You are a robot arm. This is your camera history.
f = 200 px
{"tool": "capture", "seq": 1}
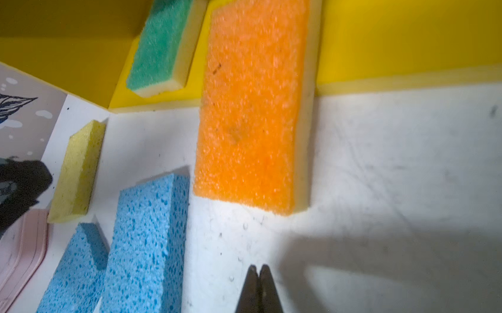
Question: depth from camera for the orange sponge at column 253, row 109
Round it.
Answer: ~11 centimeters

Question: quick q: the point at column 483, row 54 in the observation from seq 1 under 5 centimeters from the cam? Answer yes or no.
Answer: No

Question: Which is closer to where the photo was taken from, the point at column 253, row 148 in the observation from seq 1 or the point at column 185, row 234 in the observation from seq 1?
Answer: The point at column 253, row 148 in the observation from seq 1

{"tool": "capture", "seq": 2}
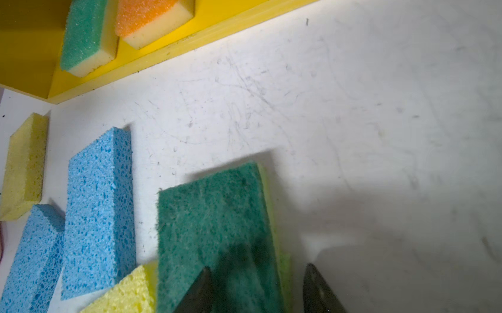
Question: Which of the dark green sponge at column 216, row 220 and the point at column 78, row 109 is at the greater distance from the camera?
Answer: The point at column 78, row 109

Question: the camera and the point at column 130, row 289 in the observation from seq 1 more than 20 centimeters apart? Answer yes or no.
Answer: No

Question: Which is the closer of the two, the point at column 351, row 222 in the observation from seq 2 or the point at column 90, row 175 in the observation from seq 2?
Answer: The point at column 351, row 222 in the observation from seq 2

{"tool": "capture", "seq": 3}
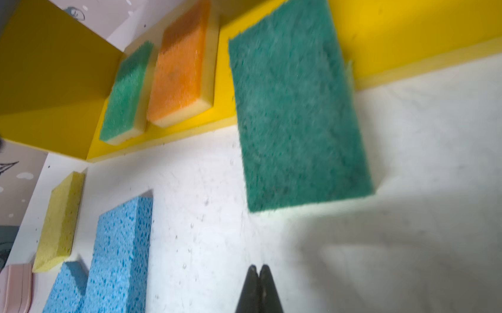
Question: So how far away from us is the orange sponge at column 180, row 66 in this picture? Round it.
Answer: ~19 centimeters

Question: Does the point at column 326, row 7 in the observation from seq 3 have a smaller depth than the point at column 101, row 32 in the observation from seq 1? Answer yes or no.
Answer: Yes

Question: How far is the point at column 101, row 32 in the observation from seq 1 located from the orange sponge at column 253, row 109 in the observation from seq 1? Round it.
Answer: ~28 centimeters

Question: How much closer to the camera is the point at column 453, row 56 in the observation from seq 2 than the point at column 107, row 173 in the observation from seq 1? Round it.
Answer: 17 centimeters

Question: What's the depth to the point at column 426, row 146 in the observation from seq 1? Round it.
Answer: ~8 centimeters

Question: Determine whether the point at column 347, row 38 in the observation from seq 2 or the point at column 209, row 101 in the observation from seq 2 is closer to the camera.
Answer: The point at column 347, row 38 in the observation from seq 2

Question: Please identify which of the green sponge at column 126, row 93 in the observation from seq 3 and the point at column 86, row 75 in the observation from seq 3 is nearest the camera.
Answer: The green sponge at column 126, row 93 in the observation from seq 3

